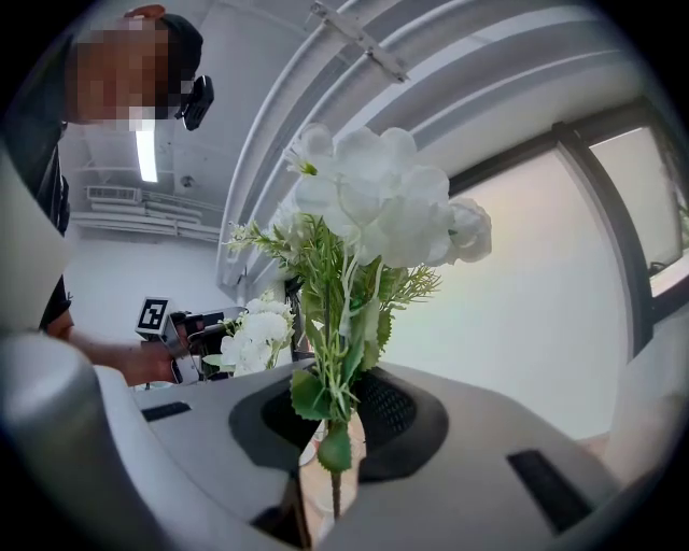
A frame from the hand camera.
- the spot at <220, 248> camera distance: 130.3 centimetres
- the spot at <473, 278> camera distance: 63.4 centimetres
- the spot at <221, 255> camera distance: 142.2 centimetres
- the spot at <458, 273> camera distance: 68.8 centimetres
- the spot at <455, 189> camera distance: 66.0 centimetres
